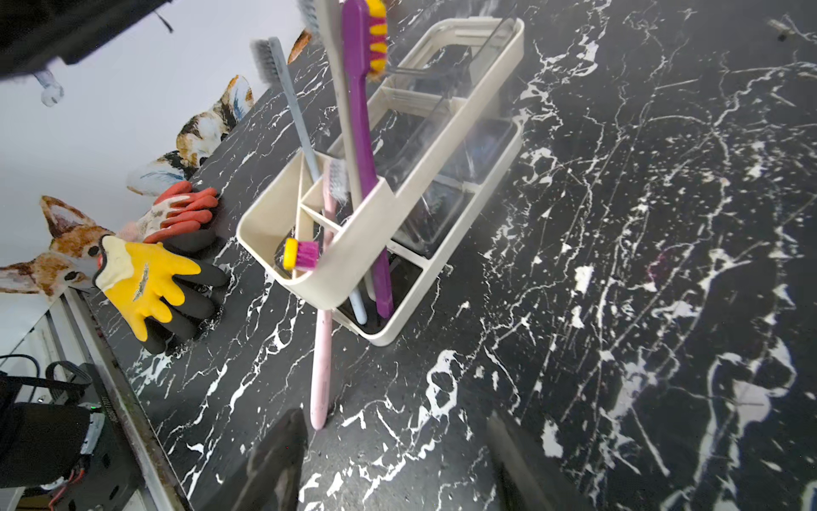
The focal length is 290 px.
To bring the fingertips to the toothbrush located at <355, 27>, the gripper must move 0.7 inches to the left, 4.5 inches up and 3.0 inches forward.
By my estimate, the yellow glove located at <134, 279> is 14.3 inches from the camera.
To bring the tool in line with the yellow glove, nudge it left.
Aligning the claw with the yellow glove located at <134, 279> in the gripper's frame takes 13.2 inches to the left and 3.8 inches down.
